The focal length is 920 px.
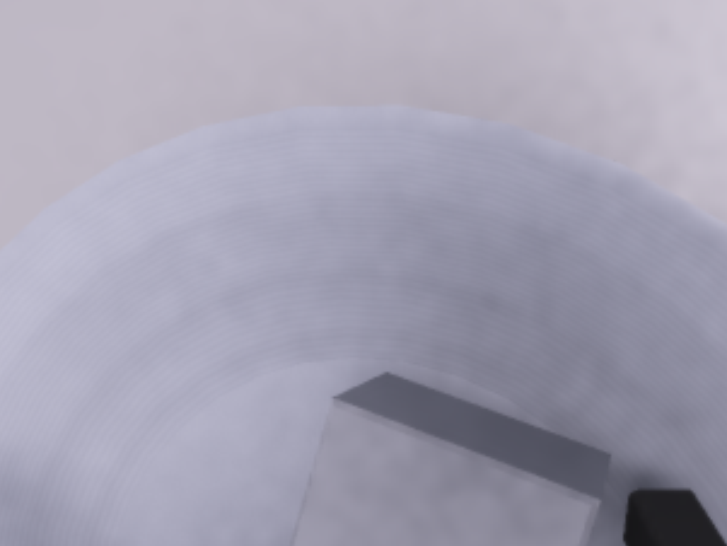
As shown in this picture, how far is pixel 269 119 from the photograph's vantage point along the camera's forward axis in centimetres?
13.0

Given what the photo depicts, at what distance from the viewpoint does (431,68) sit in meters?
0.146

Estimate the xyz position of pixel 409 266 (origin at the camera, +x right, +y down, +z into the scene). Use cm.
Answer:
(0.7, -0.1, 13.6)

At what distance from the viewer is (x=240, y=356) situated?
151 millimetres

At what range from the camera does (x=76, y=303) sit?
0.148m

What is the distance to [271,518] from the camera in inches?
6.00

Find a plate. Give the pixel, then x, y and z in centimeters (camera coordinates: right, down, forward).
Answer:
[192, 426], at (-2.9, 2.6, 15.6)

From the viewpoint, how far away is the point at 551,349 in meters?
0.133

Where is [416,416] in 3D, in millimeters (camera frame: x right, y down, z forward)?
(7, 19, 122)

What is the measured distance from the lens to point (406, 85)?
0.147 m

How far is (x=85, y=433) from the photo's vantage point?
6.18 inches

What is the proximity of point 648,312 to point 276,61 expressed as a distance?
0.074 meters
